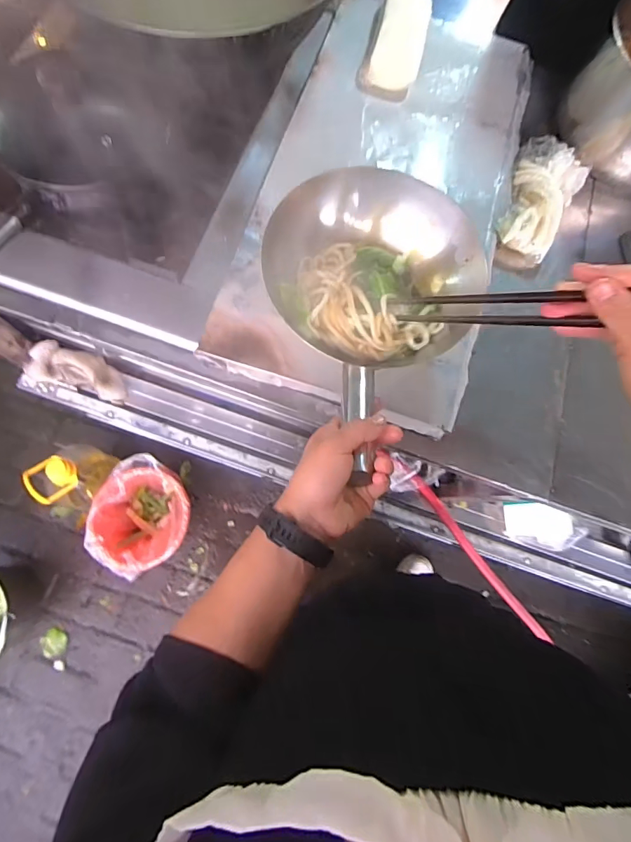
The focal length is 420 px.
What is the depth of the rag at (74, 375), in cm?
76.0
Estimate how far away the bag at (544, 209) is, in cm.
60.3
